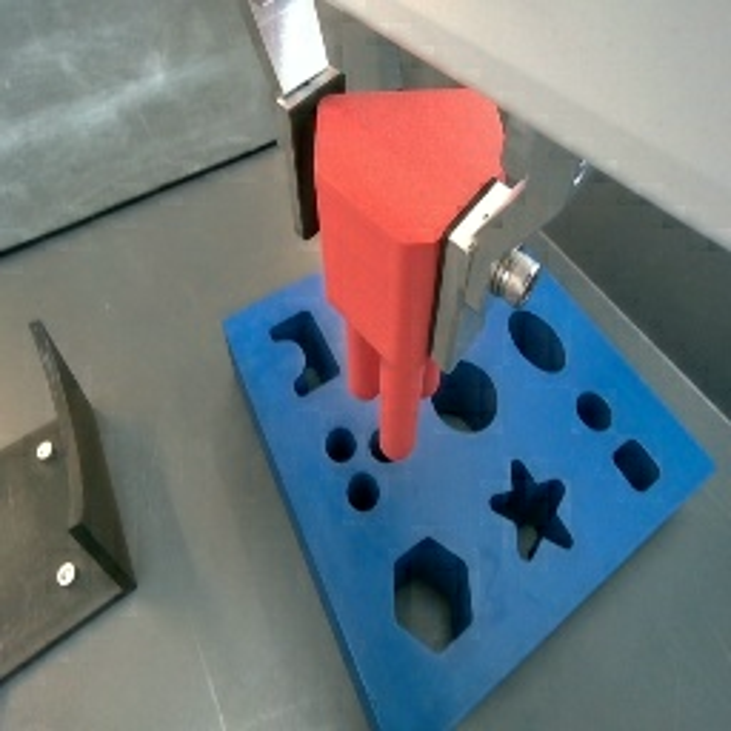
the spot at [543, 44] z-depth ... 6.6 cm
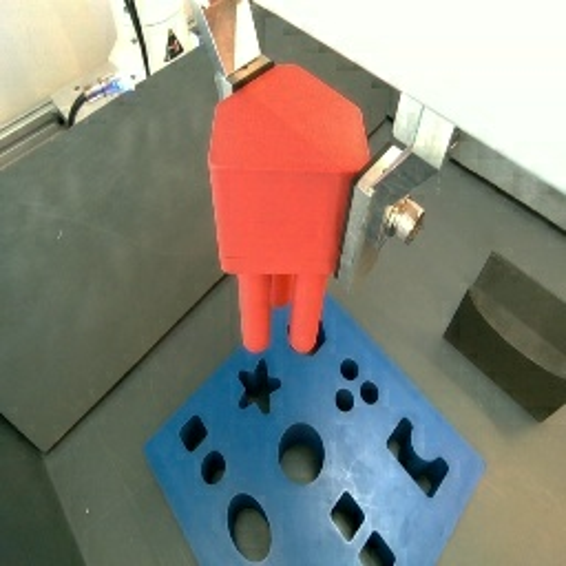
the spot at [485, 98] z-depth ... 6.6 cm
